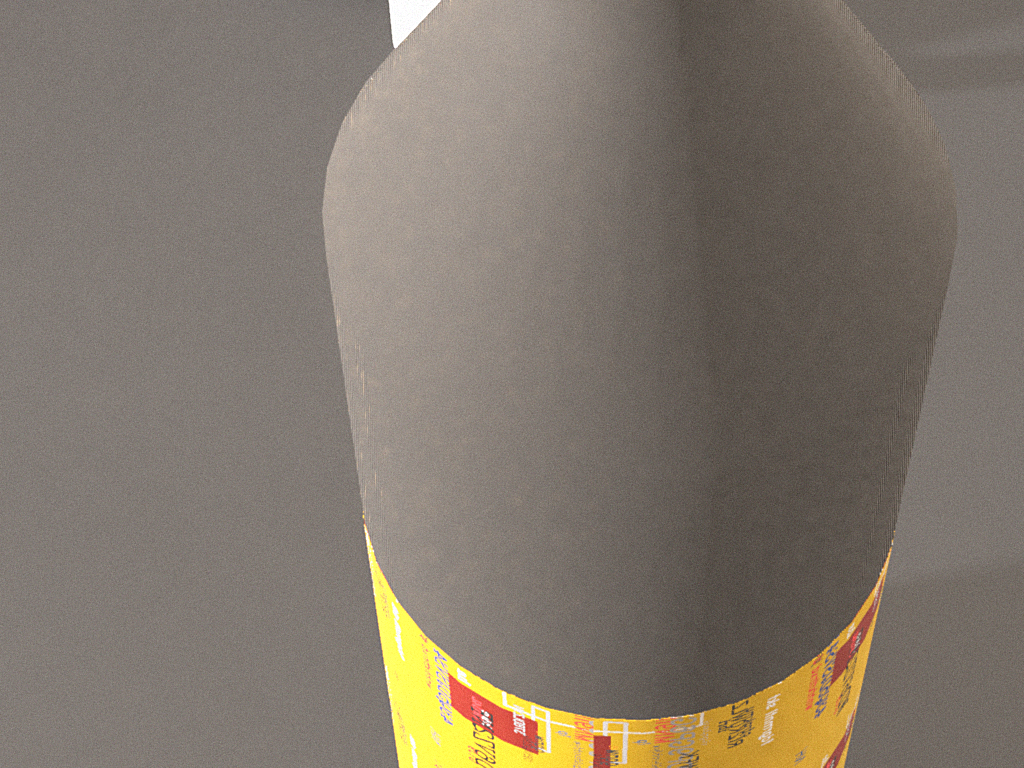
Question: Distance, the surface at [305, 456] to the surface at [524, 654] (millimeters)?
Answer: 223

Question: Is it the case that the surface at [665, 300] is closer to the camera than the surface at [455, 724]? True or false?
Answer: True.

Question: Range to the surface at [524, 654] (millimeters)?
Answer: 401

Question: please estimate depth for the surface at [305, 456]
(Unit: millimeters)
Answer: 618

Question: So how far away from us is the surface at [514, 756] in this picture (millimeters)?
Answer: 437

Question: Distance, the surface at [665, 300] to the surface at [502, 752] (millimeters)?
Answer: 128

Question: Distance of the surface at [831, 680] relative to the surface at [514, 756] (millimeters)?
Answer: 53

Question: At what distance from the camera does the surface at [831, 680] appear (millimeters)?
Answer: 435

